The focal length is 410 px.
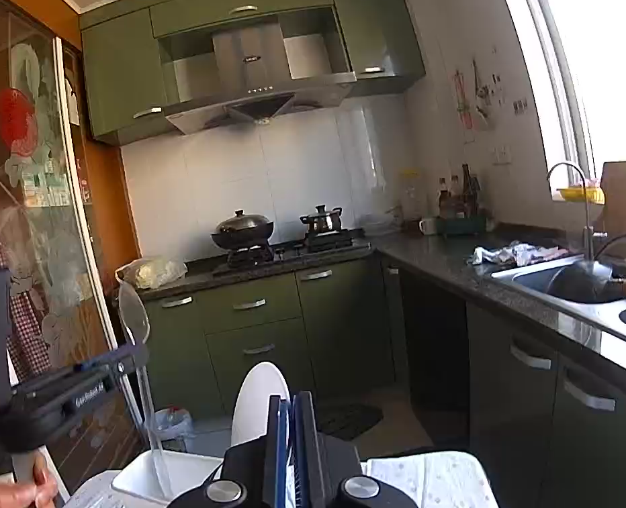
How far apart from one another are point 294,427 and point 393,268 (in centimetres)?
159.6

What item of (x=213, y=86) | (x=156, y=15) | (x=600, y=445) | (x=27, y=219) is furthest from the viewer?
(x=213, y=86)

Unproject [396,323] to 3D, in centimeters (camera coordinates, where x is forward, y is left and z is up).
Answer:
(180.6, -37.5, -30.5)

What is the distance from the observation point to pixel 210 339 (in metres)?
1.864

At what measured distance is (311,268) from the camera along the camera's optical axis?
187.1 centimetres

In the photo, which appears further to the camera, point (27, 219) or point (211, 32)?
point (211, 32)

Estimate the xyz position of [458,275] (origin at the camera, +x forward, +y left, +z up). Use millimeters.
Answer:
(1096, -402, -51)

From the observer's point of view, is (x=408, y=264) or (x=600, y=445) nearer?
(x=600, y=445)

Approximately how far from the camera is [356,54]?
1.952 m

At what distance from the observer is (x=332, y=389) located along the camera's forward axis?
197.1 cm

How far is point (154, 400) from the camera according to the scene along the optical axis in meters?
1.873

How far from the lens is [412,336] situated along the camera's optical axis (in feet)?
5.088

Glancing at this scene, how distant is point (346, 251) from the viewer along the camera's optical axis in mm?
1897

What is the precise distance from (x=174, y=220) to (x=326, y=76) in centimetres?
117.8

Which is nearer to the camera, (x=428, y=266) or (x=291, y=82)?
(x=428, y=266)

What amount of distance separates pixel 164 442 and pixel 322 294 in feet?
3.294

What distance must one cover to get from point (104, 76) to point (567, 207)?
7.138 feet

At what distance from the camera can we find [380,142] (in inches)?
94.99

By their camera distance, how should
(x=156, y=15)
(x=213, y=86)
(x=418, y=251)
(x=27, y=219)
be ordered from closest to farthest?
1. (x=27, y=219)
2. (x=418, y=251)
3. (x=156, y=15)
4. (x=213, y=86)

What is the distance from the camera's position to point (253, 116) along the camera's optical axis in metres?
2.121

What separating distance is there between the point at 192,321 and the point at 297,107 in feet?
4.229

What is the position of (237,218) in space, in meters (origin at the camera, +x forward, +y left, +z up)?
(2.034, 0.372, 0.181)

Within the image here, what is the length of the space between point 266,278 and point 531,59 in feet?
4.797
